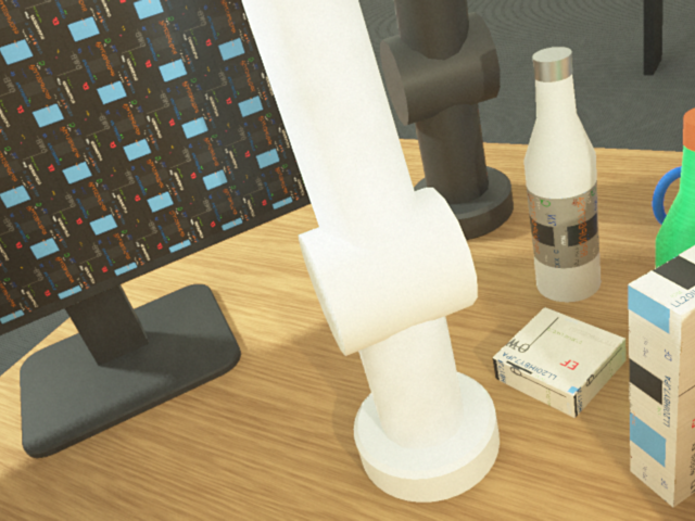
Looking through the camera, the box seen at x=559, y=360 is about twenty-three inches away.
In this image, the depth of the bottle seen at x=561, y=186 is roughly twenty-four inches.
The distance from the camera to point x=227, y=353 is twenty-eight inches.
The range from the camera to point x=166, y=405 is twenty-seven inches.
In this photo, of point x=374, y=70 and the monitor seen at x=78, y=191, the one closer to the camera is point x=374, y=70.
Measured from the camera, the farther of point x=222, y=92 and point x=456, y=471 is point x=222, y=92.
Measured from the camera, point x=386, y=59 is twenty-nine inches away.
